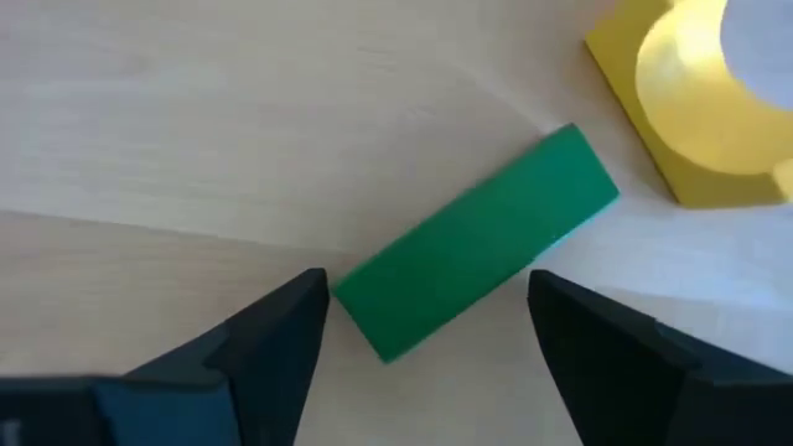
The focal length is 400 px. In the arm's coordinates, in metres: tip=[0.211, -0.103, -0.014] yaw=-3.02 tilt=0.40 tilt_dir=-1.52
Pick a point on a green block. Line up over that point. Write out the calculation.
Green block: pixel (477, 242)
Where the gripper would land: (433, 287)
Error right in the picture ≈ 0.011 m
Error up in the picture ≈ 0.012 m
Picture right, in the arm's axes = (cos(yaw), sin(yaw)) = (cos(-3.02), sin(-3.02)) = (-0.993, -0.121)
Picture up, in the arm's axes = (-sin(yaw), cos(yaw)) = (0.121, -0.993)
Move = error right × picture right + error up × picture up = 0.011 × (-0.993, -0.121) + 0.012 × (0.121, -0.993) = (-0.009, -0.013) m
Target = tip + move = (0.211, -0.103) + (-0.009, -0.013) = (0.202, -0.116) m
Distance to move = √((-0.009)² + (-0.013)²) = 0.016 m
Lined up already (within 0.02 m)? 0.016 < 0.02, so yes
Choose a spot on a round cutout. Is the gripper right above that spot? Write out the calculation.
Round cutout: pixel (719, 154)
Where the gripper would land: (433, 287)
Error right in the picture ≈ 0.073 m
Error up in the picture ≈ 0.035 m
Picture right, in the arm's axes = (cos(yaw), sin(yaw)) = (cos(-3.02), sin(-3.02)) = (-0.993, -0.121)
Picture up, in the arm's axes = (-sin(yaw), cos(yaw)) = (0.121, -0.993)
Move = error right × picture right + error up × picture up = 0.073 × (-0.993, -0.121) + 0.035 × (0.121, -0.993) = (-0.068, -0.044) m
Target = tip + move = (0.211, -0.103) + (-0.068, -0.044) = (0.143, -0.147) m
Distance to move = √((-0.068)² + (-0.044)²) = 0.081 m
Lined up (within 0.02 m)? 0.081 ≥ 0.02, so no
